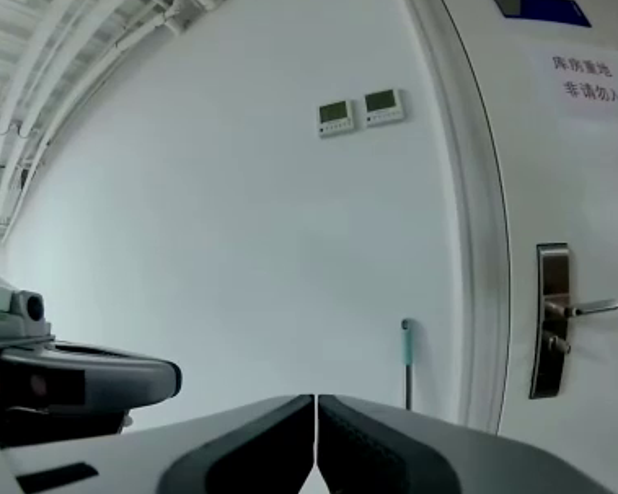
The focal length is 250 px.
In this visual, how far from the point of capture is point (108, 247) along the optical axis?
98.6 centimetres

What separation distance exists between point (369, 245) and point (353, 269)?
6.7cm

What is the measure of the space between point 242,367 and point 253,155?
0.61 metres

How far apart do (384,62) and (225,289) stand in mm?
741

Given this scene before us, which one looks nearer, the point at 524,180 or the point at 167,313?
the point at 524,180

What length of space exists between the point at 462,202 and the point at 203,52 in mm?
1042

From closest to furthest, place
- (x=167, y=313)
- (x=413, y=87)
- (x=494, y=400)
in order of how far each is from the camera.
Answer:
(x=494, y=400) < (x=413, y=87) < (x=167, y=313)

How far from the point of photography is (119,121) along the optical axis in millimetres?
1025

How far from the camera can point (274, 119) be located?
0.65 metres

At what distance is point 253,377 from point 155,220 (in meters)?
0.65

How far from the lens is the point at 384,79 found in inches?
20.97

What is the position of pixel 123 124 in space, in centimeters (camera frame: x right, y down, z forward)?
(-91.1, -61.1, 100.6)

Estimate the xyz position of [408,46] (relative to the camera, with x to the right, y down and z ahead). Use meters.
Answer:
(0.243, -0.515, 0.510)

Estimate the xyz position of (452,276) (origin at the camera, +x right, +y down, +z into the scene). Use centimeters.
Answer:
(30.0, 5.8, 46.6)

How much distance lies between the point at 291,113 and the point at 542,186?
62.6 cm

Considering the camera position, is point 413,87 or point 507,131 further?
point 413,87

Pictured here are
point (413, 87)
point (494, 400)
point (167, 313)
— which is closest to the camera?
point (494, 400)

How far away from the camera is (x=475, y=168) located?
43.8cm

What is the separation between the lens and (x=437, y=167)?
19.05 inches

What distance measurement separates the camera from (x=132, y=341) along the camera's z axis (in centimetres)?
89.6

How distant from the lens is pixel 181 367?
76.8 centimetres

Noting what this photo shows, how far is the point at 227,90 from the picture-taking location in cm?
72.7

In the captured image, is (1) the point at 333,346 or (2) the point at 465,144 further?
(1) the point at 333,346
